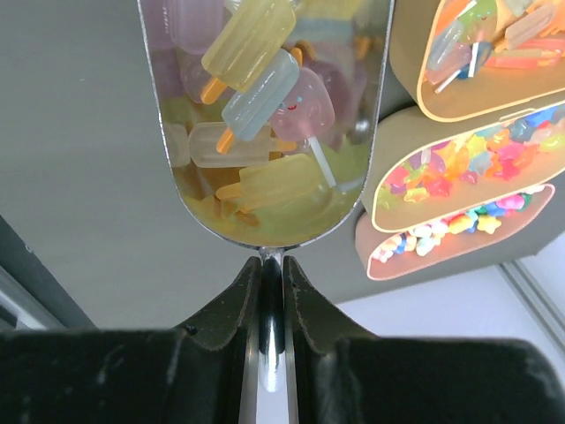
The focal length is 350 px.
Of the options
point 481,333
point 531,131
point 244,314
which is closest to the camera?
point 244,314

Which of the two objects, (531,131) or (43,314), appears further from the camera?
(43,314)

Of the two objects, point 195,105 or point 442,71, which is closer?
point 195,105

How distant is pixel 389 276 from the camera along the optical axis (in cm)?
37.8

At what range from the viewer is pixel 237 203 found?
111 mm

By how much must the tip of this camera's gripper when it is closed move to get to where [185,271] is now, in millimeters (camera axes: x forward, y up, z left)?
(187, -35, 90)

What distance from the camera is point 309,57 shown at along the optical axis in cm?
8.3

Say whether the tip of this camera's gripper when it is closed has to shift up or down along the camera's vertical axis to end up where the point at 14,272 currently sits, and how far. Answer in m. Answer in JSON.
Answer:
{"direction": "down", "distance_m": 0.029}

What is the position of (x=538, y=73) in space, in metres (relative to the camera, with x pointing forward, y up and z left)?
(0.216, 0.089, -0.162)

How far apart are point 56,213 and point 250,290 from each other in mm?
195

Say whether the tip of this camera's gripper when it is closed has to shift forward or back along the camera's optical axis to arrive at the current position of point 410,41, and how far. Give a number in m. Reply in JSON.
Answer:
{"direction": "forward", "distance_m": 0.021}

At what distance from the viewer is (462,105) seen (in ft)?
0.682

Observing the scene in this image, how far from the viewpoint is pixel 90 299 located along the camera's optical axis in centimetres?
32.7

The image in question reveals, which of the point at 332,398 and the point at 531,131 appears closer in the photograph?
the point at 332,398

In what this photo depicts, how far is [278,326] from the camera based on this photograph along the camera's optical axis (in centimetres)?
11.0

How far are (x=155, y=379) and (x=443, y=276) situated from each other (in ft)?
2.031

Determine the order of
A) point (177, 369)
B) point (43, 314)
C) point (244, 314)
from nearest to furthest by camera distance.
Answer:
point (177, 369) < point (244, 314) < point (43, 314)

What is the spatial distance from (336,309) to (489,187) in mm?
277

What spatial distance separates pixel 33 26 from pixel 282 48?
0.131m

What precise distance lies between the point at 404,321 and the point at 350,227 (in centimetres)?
30.4

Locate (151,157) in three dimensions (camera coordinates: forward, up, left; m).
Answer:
(0.218, 0.036, 0.083)

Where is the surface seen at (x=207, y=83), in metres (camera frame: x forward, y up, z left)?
(0.085, 0.033, 0.018)

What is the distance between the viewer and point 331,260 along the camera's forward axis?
0.407 metres

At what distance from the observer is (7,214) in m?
0.221

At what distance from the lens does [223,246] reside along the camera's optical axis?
0.319 m

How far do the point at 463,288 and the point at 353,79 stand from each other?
0.644 meters

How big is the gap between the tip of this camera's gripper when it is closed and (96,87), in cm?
12.7
